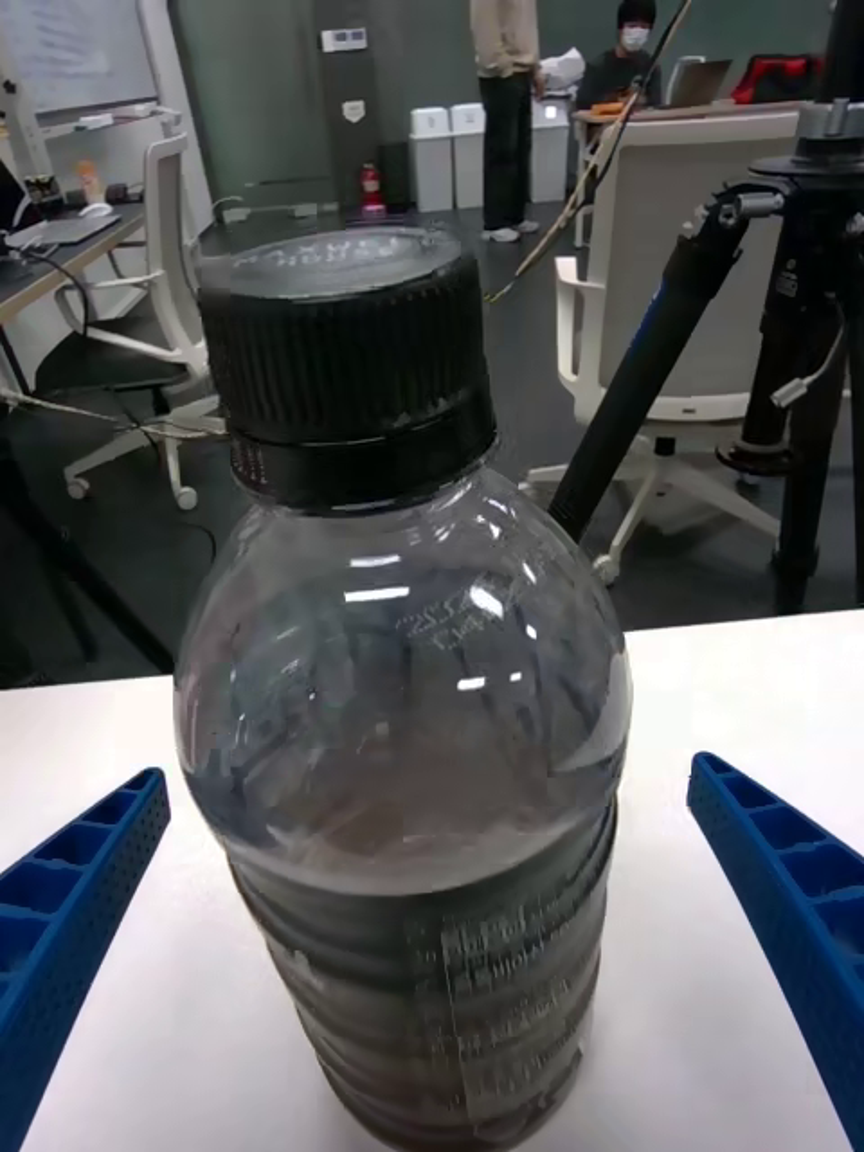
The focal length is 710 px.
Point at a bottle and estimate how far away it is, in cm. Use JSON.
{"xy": [405, 720], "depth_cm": 7.9}
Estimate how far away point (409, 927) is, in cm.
9.0
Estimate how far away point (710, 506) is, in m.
1.927
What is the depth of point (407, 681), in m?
0.079
